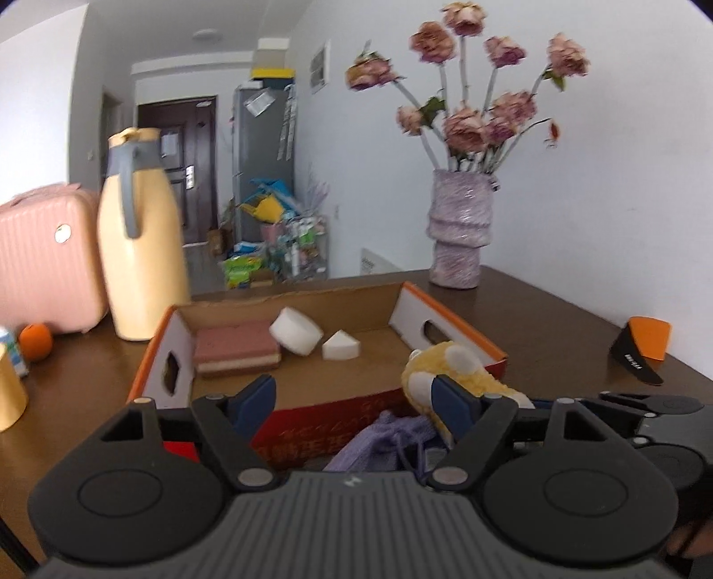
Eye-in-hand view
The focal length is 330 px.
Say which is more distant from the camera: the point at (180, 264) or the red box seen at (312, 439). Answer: the point at (180, 264)
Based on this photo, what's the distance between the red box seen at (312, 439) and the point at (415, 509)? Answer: 8.4 inches
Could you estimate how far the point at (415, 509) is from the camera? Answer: 1.9 inches
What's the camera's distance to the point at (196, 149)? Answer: 154.7 inches
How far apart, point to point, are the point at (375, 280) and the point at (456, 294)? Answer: 6.8 inches
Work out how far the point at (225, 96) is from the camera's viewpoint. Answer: 148.3 inches
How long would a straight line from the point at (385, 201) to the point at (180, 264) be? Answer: 43.9 inches
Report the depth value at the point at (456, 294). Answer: 25.2 inches
